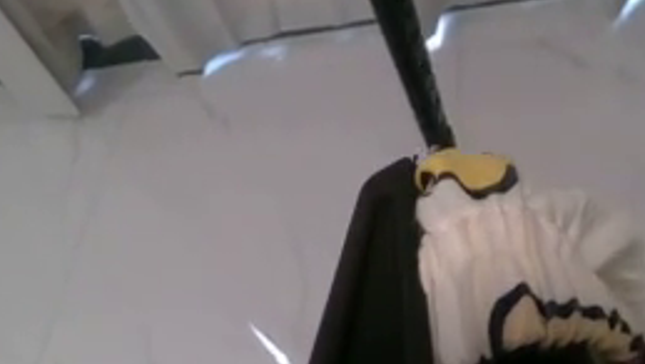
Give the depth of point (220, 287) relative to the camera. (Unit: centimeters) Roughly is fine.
151

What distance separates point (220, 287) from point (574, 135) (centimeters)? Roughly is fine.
71

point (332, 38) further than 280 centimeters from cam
No.

